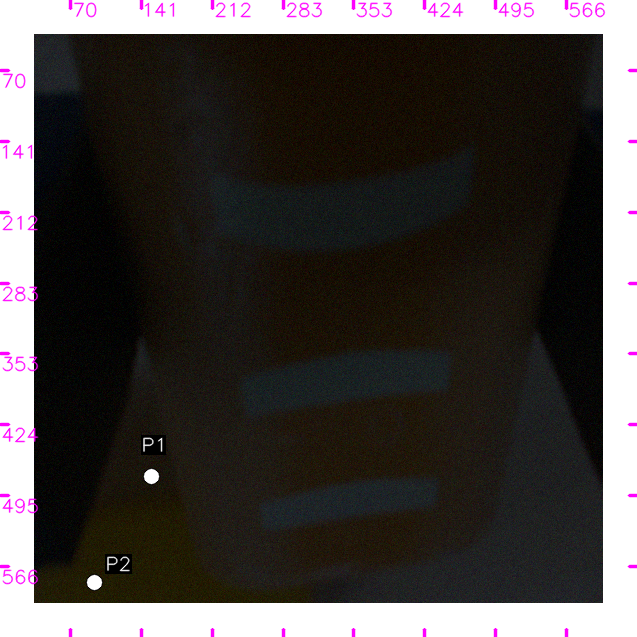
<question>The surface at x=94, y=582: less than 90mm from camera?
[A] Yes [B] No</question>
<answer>[B]</answer>
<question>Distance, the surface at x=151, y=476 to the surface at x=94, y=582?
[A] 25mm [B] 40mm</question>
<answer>[A]</answer>
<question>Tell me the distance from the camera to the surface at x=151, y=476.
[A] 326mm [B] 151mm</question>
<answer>[B]</answer>
